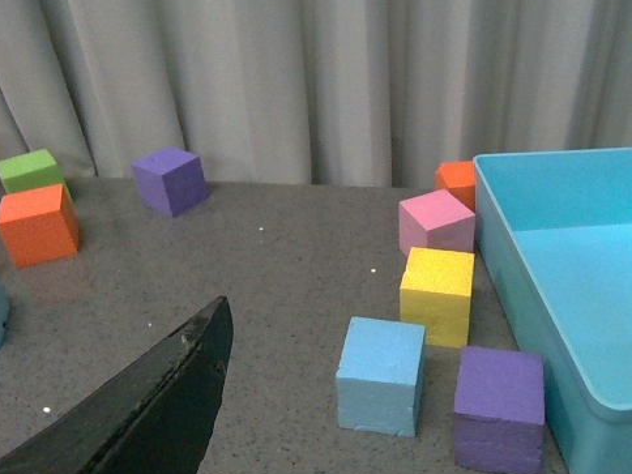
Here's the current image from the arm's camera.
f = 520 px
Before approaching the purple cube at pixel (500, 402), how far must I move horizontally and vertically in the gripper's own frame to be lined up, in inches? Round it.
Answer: It's 3 inches to the right and 9 inches down.
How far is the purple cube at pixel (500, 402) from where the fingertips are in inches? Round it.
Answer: I'd put it at 11 inches.
